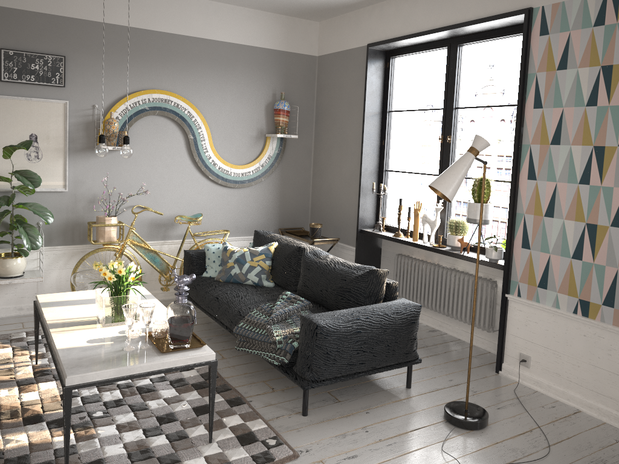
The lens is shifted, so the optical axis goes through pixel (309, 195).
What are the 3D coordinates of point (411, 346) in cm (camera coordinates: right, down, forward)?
(66, 98, 348)

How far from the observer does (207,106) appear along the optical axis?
17.8ft

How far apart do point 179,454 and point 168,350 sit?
512 mm

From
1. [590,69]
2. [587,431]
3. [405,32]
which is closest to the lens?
[587,431]

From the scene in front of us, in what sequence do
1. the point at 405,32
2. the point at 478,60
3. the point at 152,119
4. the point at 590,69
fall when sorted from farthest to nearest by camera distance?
the point at 478,60, the point at 152,119, the point at 405,32, the point at 590,69

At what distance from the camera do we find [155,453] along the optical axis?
106 inches

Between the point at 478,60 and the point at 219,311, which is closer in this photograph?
the point at 219,311

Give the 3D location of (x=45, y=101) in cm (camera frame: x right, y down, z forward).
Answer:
(-228, -82, 463)

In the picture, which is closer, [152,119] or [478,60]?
[152,119]

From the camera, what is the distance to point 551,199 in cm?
360

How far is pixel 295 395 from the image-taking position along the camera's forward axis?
3.43m

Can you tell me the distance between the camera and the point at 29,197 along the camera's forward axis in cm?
466

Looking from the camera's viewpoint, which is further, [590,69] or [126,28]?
[126,28]

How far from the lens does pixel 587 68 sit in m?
3.38

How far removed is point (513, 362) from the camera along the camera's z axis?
3854 millimetres

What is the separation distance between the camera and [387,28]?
5.03 metres

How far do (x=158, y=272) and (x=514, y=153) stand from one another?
336cm

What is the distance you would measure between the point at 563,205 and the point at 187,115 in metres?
3.48

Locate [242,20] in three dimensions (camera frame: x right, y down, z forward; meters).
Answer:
(-0.69, -1.81, 5.53)

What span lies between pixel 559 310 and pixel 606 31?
1793 mm

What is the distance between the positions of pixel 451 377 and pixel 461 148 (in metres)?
42.5

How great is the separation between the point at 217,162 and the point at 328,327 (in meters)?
2.85

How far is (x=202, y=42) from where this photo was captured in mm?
5333
